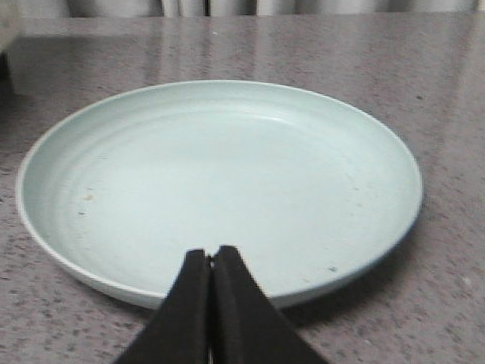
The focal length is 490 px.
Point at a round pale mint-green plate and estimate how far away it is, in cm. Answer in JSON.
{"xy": [276, 172], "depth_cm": 28.6}
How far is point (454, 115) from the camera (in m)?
0.354
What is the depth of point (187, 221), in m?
0.250
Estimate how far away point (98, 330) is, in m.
0.197
